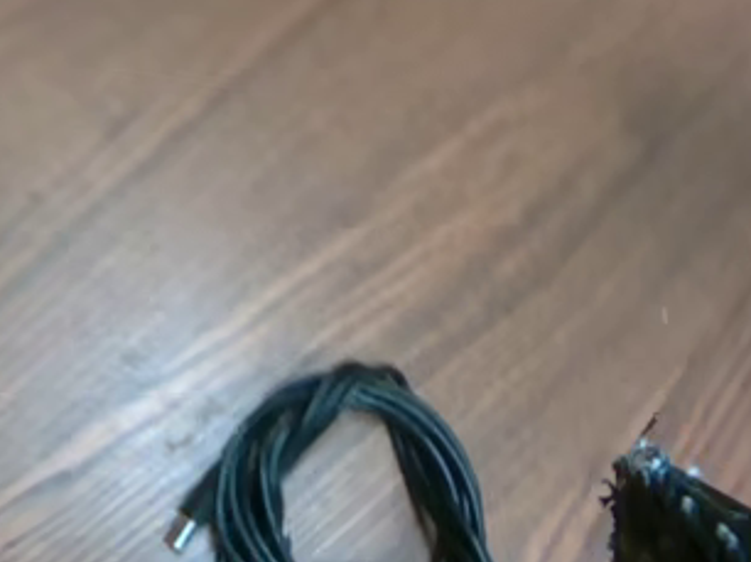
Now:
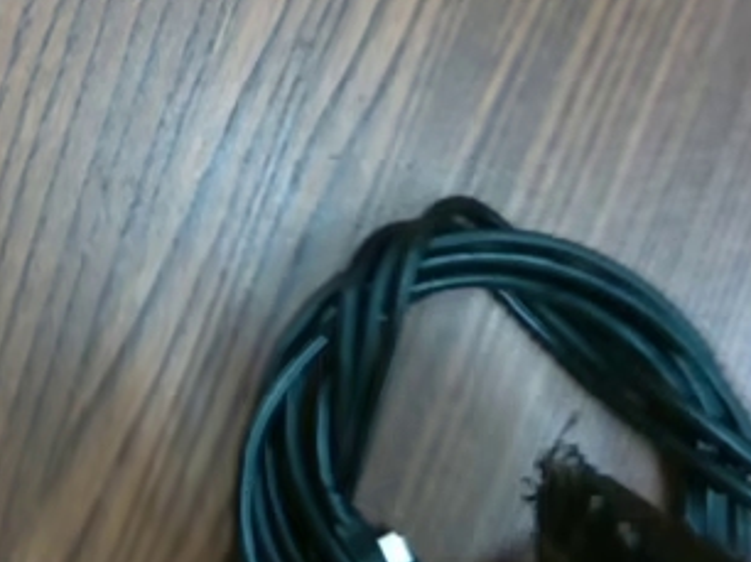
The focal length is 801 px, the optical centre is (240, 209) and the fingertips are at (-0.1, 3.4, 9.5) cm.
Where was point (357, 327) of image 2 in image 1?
[320, 403]
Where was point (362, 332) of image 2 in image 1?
[321, 407]
